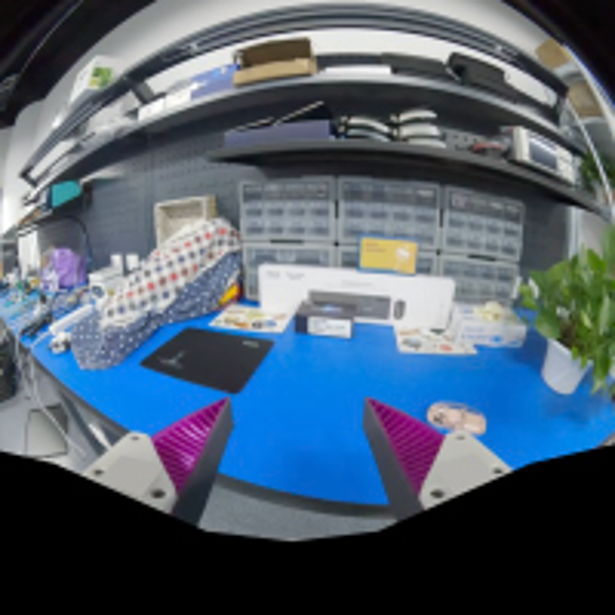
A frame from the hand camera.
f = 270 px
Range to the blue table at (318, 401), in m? Depth: 0.444 meters.
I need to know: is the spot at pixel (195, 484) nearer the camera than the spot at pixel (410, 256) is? Yes
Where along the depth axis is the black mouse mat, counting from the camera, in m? Its depth is about 0.567 meters.
